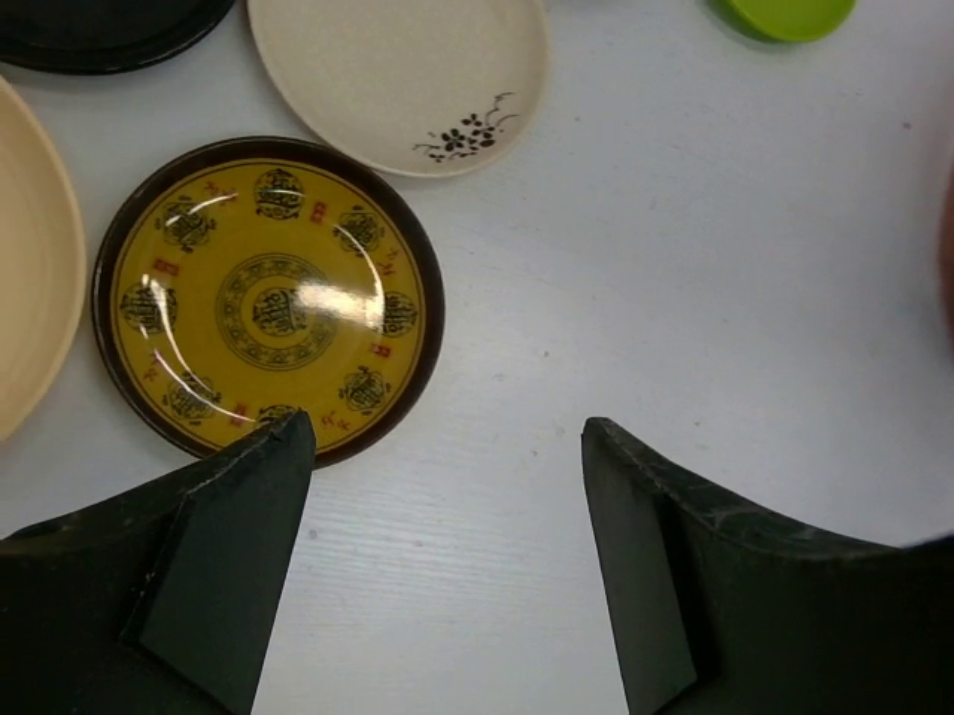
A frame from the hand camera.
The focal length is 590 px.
Input: Relative to my fingertips, how far to the side is the patterned amber plate at column 266, row 276? I need it in centimetres. Roughly is fine. Write numbers in words.
Output: left: nine centimetres
Input: What's the straight-line gap from fingertip to the glossy black round plate at column 48, row 36? I need it in centimetres. Roughly is fine. Write numbers in words.
Output: twenty-three centimetres
Input: what is distance of the patterned amber plate at column 266, row 276 to the camera
I need it in centimetres. Roughly is fine. Write numbers in words.
Output: twenty-seven centimetres
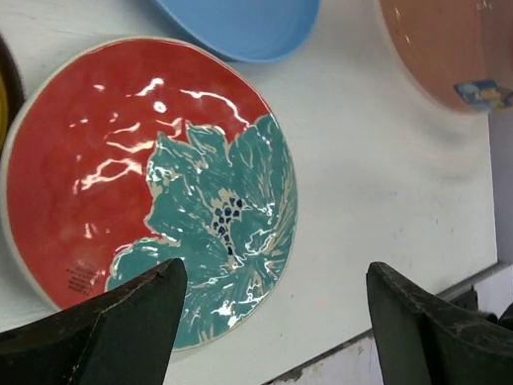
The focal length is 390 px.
Input: Relative to my fingertips, how far to the side is the floral plate at column 147, row 157? I need it in centimetres. Roughly is fine. Write numbers in words.
Output: left: nine centimetres
Input: What's the straight-line gap from fingertip to the patterned amber plate at column 0, row 82? I need it in centimetres. Roughly is fine. Write numbers in words.
Output: nineteen centimetres
Input: what is distance of the floral plate at column 147, row 157 to the camera
I need it in centimetres. Roughly is fine. Write numbers in words.
Output: twenty-seven centimetres
